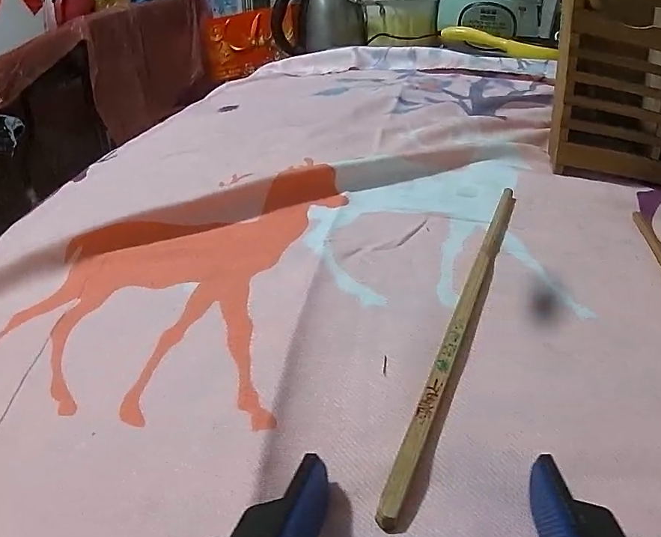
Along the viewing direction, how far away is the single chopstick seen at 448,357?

15.2 cm.

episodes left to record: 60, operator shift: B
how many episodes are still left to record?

60 episodes

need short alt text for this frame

A wooden stick lies on a pink cloth with animal prints, in front of an open gripper.

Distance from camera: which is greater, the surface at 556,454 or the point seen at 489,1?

The point seen at 489,1.

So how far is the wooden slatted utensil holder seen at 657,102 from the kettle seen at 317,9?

88.1 cm.

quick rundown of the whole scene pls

A pink cloth printed with orange and pale blue animal silhouettes covers the table, and a thin wooden stick lies on it between two dark gripper jaws. A slatted wooden holder stands at the right. Various items, including a metal pitcher or kettle and something with a yellow handle, are along the back.

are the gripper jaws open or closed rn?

The jaws are open, with a wide gap between them.

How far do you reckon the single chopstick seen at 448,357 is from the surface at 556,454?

5.1 cm.

